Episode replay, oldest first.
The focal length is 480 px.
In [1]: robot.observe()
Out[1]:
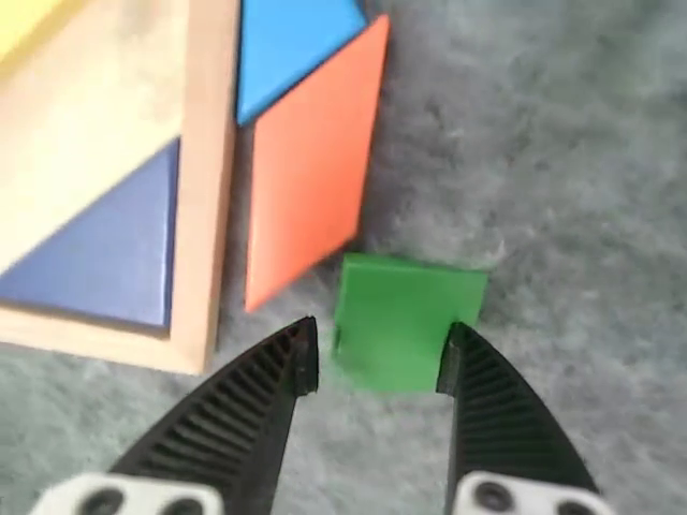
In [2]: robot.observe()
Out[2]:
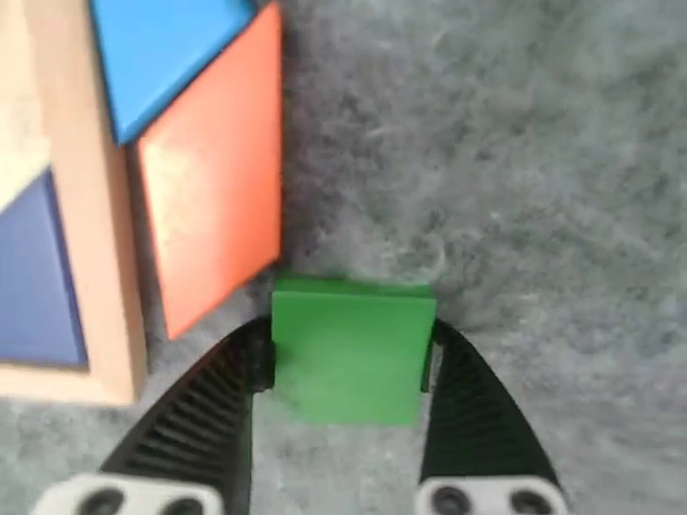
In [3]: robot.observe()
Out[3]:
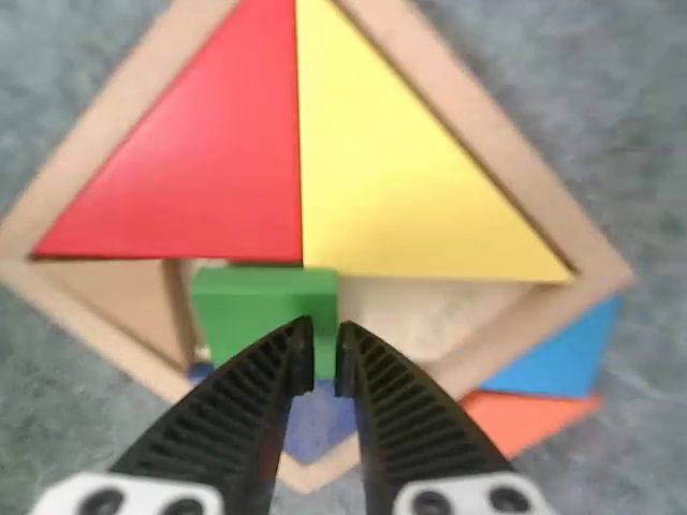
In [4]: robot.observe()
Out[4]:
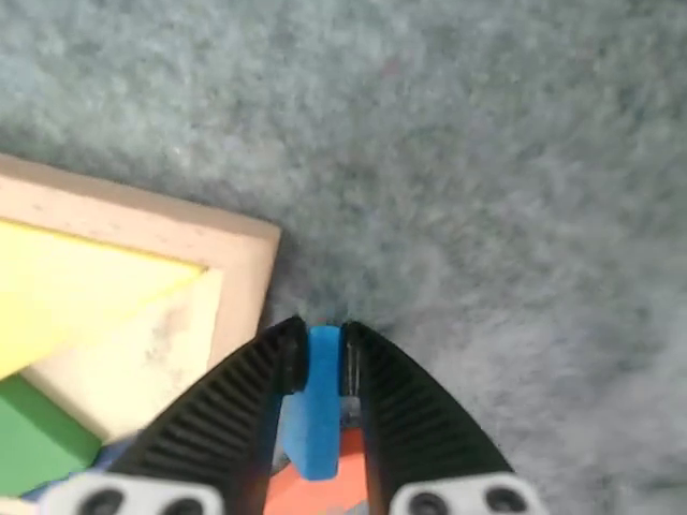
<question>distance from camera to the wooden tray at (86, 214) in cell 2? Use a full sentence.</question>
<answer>As far as I can tell, the wooden tray at (86, 214) in cell 2 is 9.9 centimeters from the camera.</answer>
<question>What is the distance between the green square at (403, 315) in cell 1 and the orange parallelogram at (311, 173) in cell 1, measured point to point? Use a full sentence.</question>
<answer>A straight line from the green square at (403, 315) in cell 1 to the orange parallelogram at (311, 173) in cell 1 would be 4.1 centimeters long.</answer>
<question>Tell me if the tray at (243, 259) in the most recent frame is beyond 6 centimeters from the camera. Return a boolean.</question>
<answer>True</answer>
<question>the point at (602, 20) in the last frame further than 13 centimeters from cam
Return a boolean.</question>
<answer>False</answer>
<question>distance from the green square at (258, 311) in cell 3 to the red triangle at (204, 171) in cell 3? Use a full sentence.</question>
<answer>Taking depth into account, the green square at (258, 311) in cell 3 and the red triangle at (204, 171) in cell 3 are 3.7 centimeters apart.</answer>
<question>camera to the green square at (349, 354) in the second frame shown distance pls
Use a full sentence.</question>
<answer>From where the picture was taken, the green square at (349, 354) in the second frame shown is about 11.8 centimeters away.</answer>
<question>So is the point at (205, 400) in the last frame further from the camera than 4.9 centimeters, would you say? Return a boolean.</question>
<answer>True</answer>
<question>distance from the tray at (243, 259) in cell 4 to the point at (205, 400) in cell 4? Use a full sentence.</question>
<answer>The estimated distance from the point at (205, 400) in cell 4 to the tray at (243, 259) in cell 4 is 2.9 centimeters.</answer>
